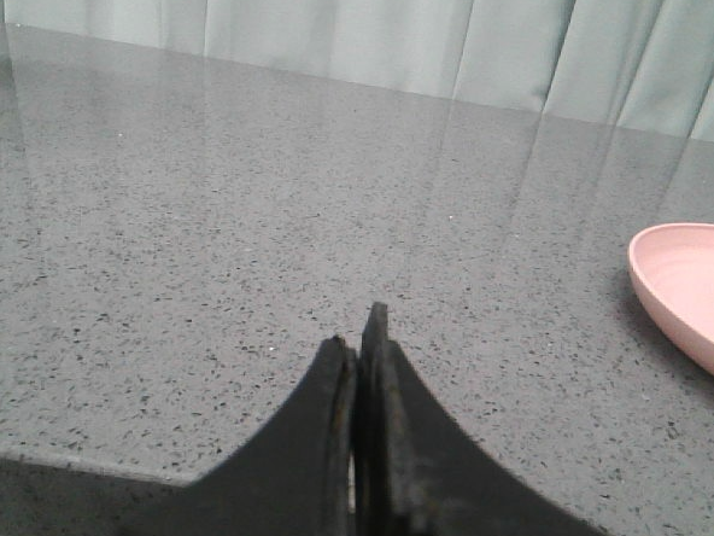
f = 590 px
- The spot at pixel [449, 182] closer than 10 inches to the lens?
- No
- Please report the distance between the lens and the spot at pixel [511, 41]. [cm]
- It's 71.3 centimetres away.
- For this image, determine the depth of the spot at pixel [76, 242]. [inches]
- Roughly 11.7 inches.
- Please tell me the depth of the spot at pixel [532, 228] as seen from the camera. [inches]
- That's 15.6 inches.
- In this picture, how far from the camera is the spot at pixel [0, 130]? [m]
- Looks like 0.422 metres.
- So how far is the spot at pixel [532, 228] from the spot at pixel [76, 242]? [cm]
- 27.6 centimetres or so.
